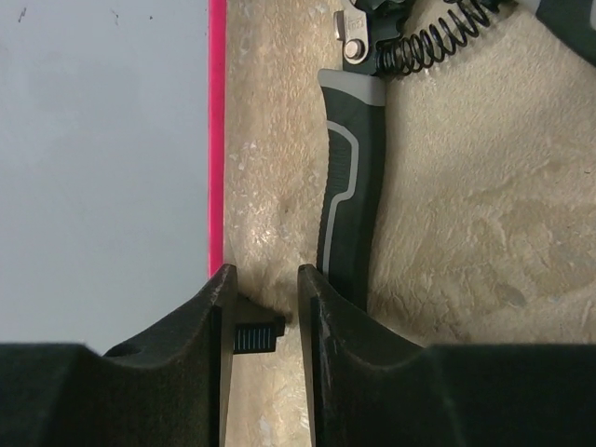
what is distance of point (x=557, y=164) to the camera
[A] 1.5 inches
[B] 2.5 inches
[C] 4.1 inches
[C]
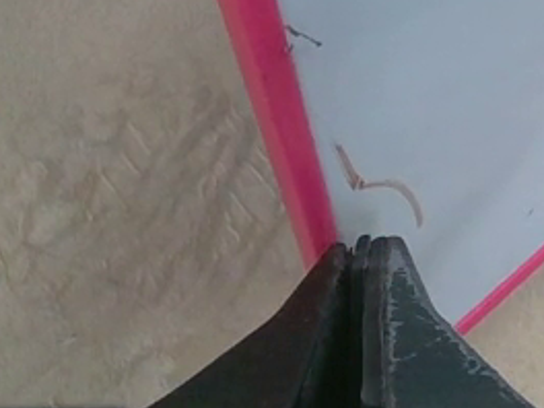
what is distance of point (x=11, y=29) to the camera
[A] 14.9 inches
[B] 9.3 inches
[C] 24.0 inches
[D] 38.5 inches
[B]
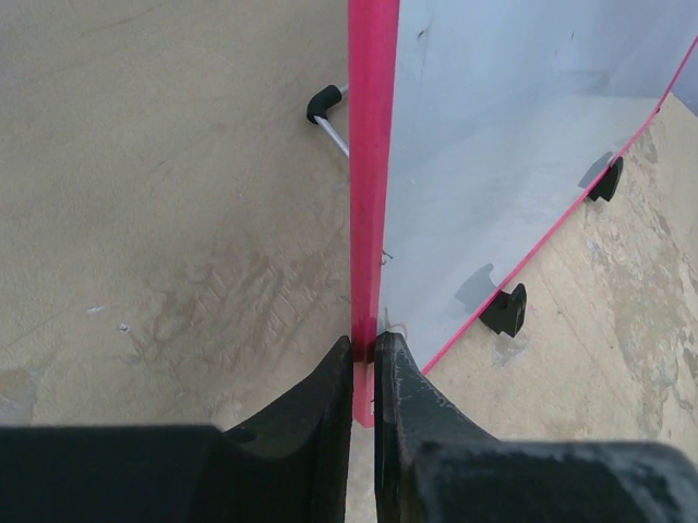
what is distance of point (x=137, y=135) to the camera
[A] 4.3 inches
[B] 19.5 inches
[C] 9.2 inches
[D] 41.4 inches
[C]
